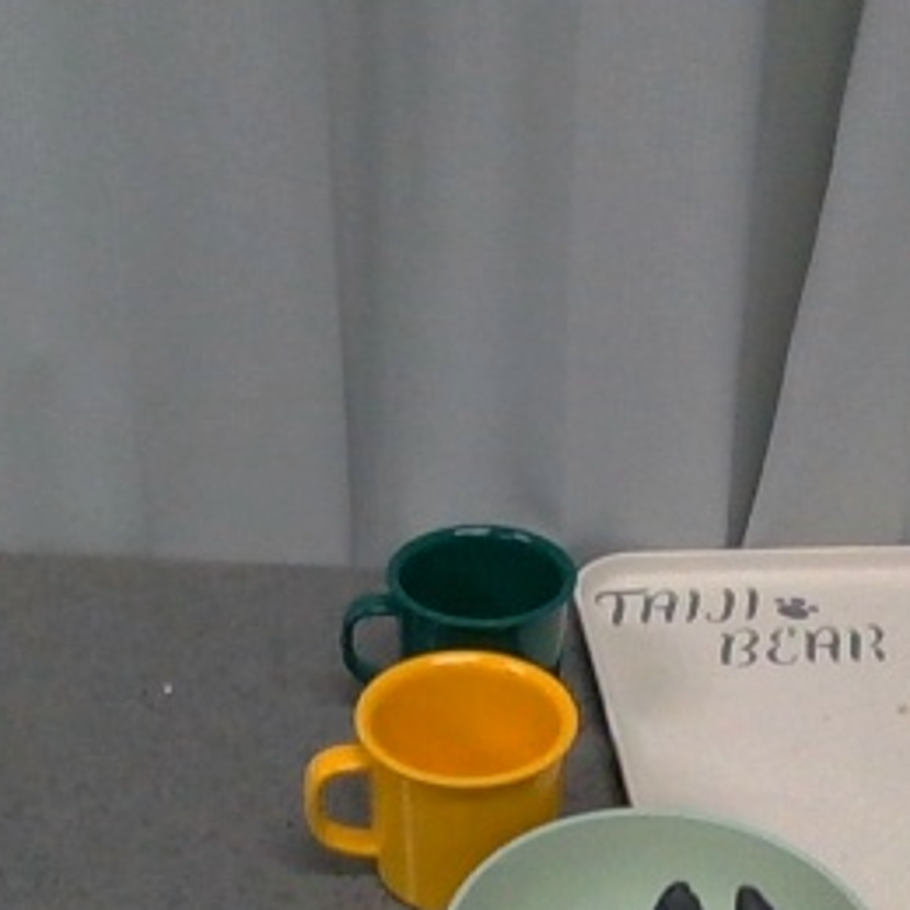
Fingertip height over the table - 27.6 cm
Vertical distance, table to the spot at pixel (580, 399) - 10.3 cm
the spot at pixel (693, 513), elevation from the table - 4.7 cm
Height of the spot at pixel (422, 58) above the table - 24.7 cm
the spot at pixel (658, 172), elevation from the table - 20.9 cm
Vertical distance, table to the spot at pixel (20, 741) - 0.0 cm
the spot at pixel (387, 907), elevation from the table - 0.0 cm
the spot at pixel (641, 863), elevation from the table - 4.5 cm
